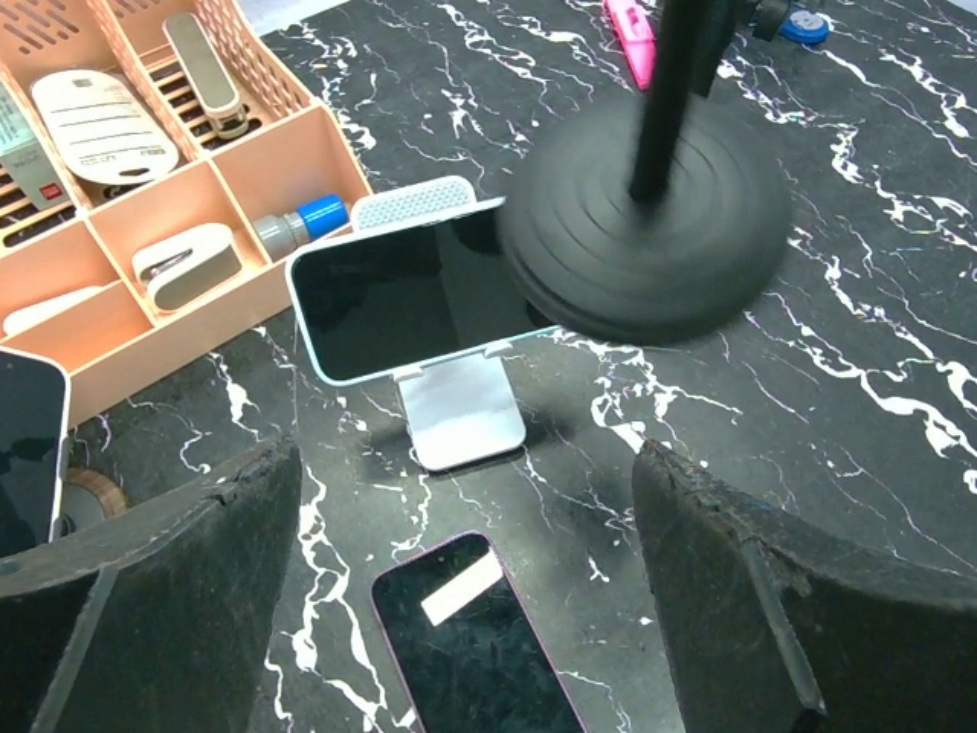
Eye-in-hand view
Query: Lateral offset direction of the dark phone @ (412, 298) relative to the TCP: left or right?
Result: left
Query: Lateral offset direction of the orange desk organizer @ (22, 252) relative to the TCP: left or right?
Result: left
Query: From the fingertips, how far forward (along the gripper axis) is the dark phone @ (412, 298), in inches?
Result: 6.5
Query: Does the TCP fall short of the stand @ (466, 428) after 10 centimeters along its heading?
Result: yes
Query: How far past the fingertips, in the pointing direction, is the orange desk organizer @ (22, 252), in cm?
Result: 21.5
